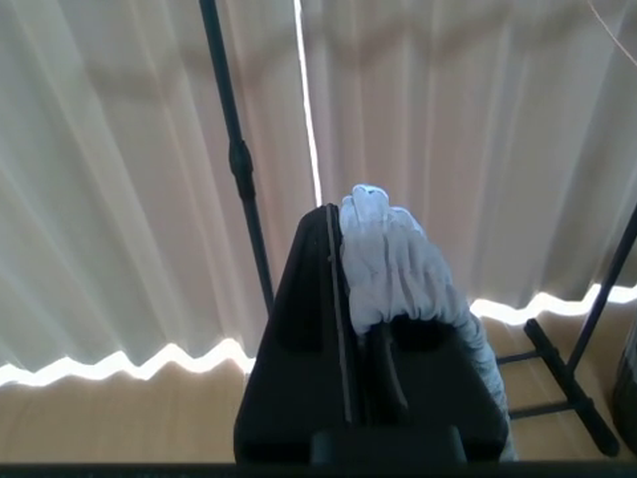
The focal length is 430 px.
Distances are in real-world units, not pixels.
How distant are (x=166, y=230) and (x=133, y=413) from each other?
1.886 ft

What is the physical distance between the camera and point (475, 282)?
123.2cm

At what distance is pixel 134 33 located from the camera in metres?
0.734

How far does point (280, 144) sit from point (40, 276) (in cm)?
67.8

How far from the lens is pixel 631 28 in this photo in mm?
826

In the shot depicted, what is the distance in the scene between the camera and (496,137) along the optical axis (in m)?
0.928

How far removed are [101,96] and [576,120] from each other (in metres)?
0.962

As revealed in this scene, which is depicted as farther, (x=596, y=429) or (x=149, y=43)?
(x=596, y=429)

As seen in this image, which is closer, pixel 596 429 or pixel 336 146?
pixel 336 146

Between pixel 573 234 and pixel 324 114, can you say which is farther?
pixel 573 234

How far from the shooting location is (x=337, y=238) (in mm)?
102

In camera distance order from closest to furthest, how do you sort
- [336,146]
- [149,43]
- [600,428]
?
[149,43]
[336,146]
[600,428]

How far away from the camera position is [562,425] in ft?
3.534

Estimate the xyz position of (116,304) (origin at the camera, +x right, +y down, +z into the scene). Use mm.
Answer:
(-534, 172, 1126)

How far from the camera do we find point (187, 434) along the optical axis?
114.0 centimetres

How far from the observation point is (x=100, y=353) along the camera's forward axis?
124.0 centimetres

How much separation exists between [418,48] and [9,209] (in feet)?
2.957

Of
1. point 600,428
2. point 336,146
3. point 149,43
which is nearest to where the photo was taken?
point 149,43

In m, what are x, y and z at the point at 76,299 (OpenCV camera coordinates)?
(-0.621, 0.154, 1.091)

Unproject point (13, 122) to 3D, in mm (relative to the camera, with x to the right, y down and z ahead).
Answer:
(-571, -218, 793)

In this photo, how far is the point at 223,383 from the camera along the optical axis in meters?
1.245

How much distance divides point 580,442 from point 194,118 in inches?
45.27

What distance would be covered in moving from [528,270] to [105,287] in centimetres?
112.9
